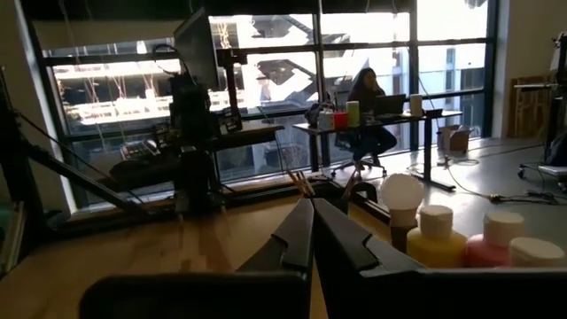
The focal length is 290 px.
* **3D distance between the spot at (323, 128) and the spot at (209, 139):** 2.020 metres
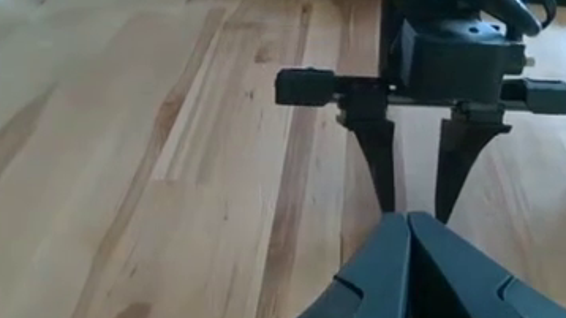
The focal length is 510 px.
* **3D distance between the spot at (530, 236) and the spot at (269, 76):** 0.253 metres
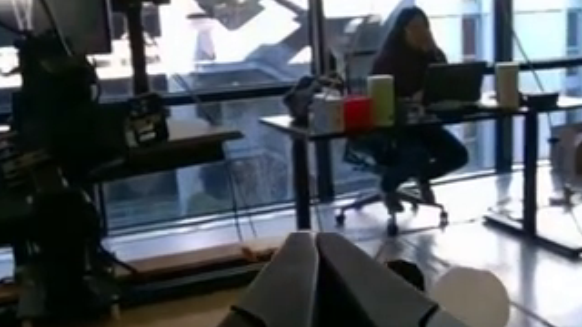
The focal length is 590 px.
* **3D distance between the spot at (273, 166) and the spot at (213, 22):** 0.994 metres
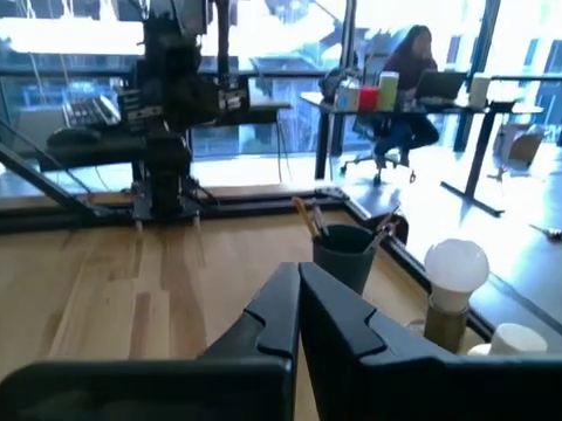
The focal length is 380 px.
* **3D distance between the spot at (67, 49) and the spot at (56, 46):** 0.081 metres
